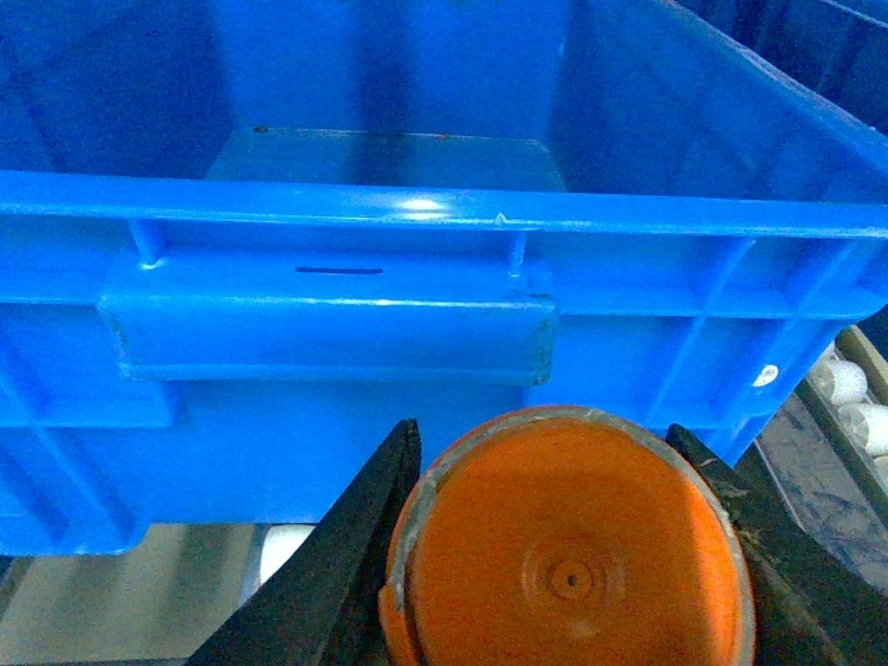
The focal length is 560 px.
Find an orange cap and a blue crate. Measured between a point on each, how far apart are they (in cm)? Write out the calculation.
Orange cap: pixel (559, 540), depth ≈ 6.7 cm
Blue crate: pixel (322, 222), depth ≈ 12.3 cm
Gap in the image plane ≈ 6.6 cm
Depth gap = 12.3 - 6.7 = 5.6 cm
Distance = √(gap in the image plane² + depth gap²) = √(6.6² + 5.6²) = 8.7 cm
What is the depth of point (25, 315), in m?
0.136
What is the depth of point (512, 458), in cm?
6.9
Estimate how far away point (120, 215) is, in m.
0.121
